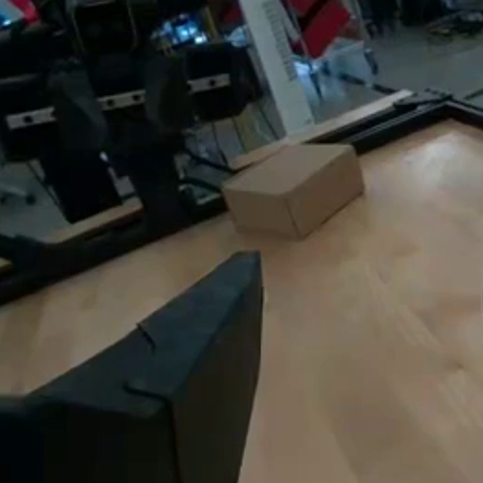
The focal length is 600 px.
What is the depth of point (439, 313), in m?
0.413
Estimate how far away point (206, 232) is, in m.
0.666
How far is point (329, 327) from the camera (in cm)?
43.6
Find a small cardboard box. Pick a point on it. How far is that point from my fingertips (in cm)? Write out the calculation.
Where the fingertips would meet: pixel (369, 280), depth ≈ 10.9 cm
Small cardboard box: pixel (287, 195), depth ≈ 56.1 cm
Ahead = object depth - fingertip depth = 56.1 - 10.9 = 45.2 cm
Right of the fingertips ≈ -3.3 cm
Down from the fingertips ≈ -0.2 cm
Straight-line distance = √(ahead² + right² + down²) = √(45.2² + (-3.3)² + (-0.2)²) = 45.3 cm
